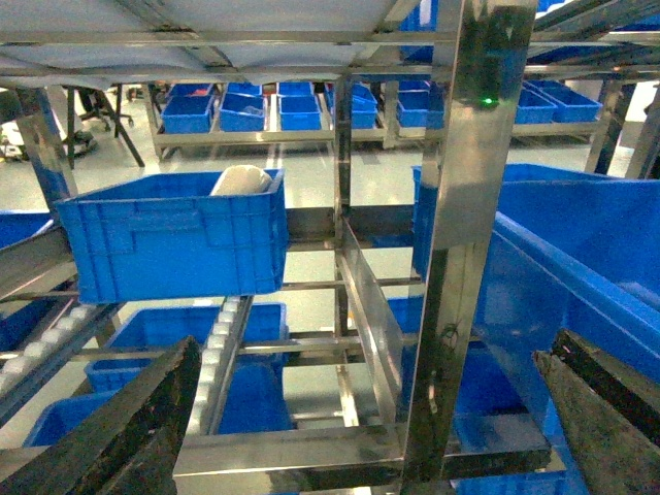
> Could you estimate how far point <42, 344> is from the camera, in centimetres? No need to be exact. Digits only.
54
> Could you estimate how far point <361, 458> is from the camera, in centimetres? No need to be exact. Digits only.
37
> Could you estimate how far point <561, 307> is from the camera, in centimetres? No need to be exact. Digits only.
32
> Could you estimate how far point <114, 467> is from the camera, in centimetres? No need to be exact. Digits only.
7
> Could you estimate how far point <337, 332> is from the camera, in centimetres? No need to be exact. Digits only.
128
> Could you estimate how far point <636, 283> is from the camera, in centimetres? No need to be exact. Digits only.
67
